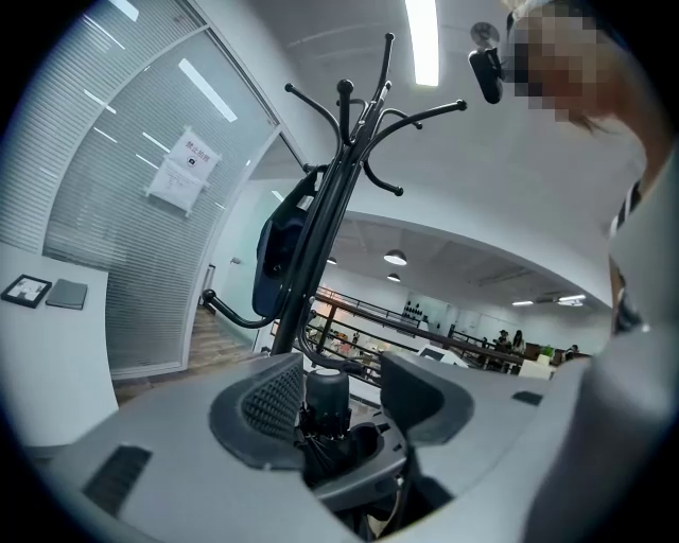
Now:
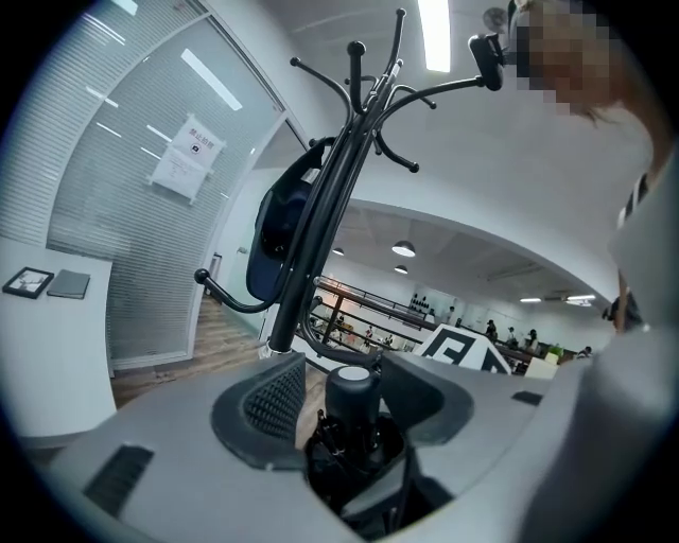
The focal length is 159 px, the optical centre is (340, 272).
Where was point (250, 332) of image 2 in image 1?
[244, 343]
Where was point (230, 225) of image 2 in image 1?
[224, 235]
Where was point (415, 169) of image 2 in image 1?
[400, 192]
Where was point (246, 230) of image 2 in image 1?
[240, 240]
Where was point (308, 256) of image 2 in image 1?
[304, 276]
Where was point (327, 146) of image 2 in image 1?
[319, 173]
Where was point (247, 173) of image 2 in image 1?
[243, 184]
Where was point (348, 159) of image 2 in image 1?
[339, 188]
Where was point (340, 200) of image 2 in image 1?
[332, 225]
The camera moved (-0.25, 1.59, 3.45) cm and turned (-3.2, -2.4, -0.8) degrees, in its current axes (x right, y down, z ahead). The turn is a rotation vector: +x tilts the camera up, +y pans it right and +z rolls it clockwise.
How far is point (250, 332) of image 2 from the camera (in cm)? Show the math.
Same point in image 1: (244, 343)
Lens distortion: too large to triangulate
Estimated depth ≈ 190.7 cm
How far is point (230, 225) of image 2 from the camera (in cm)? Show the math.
Same point in image 1: (224, 235)
Lens distortion: too large to triangulate
Estimated depth ≈ 234.3 cm
